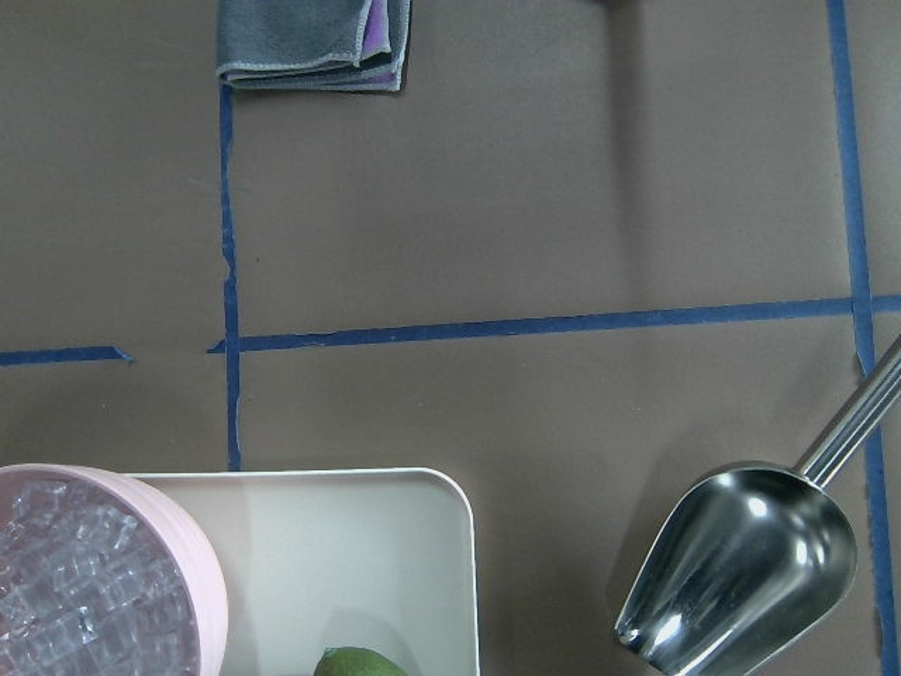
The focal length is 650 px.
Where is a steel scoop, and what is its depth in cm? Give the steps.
Pixel: (752, 559)
Edge pixels: (743, 465), (840, 599)
Span in the image = sqrt((840 - 743)^2 + (599 - 465)^2) = 165 px
True span ≈ 8.9 cm
Distance from the camera = focal length * true span / span in the image = 650 * 8.9 / 165 = 35.1 cm
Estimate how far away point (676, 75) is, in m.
0.414
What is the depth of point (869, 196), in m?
0.393
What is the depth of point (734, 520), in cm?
36.3
